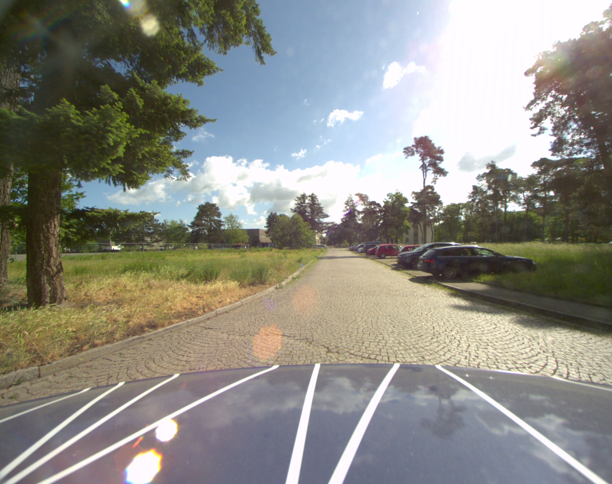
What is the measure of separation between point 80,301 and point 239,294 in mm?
3630

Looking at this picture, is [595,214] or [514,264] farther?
[595,214]

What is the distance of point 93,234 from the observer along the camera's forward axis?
579 centimetres

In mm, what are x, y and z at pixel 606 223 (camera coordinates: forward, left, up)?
(19066, -26201, 1548)

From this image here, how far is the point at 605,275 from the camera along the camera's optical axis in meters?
6.61

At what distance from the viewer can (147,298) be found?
6.45 meters

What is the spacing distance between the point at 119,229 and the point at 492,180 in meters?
70.2

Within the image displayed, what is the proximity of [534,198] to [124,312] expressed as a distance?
72261mm

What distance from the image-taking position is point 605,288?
5555 millimetres

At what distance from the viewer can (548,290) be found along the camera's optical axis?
21.1ft

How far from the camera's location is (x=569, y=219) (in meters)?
46.1

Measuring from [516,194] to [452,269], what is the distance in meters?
65.1

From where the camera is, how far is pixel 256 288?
8.97m

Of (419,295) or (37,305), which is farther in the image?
(419,295)

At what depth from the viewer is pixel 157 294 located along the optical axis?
7.16 m

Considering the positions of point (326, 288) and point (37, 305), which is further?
point (326, 288)

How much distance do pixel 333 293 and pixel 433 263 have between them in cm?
499

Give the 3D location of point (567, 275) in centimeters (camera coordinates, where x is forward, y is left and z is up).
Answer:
(724, -863, -109)

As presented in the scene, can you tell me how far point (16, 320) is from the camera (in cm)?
433

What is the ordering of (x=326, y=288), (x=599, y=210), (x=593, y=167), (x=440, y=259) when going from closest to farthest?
(x=326, y=288) < (x=440, y=259) < (x=593, y=167) < (x=599, y=210)

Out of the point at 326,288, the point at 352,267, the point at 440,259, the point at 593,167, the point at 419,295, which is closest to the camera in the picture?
the point at 419,295

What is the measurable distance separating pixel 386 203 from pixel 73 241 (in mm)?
77720

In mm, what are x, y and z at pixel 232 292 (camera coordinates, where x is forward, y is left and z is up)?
(7431, 2279, -1597)
